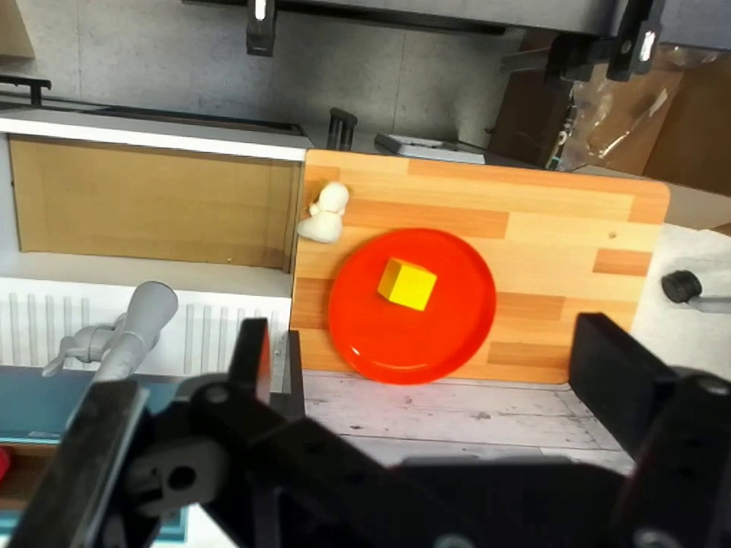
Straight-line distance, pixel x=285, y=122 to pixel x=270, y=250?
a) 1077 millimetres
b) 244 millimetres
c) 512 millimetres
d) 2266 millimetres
c
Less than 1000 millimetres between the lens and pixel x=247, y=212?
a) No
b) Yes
b
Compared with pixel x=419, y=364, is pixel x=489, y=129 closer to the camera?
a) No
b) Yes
a
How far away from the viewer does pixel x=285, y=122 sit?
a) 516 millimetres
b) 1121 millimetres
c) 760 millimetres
b
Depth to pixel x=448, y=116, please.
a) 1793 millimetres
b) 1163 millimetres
b
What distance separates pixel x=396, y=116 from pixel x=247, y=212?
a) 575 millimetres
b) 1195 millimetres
a
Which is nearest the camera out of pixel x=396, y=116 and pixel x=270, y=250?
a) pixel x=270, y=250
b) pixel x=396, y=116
a
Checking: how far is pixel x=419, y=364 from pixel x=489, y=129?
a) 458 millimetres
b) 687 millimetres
b
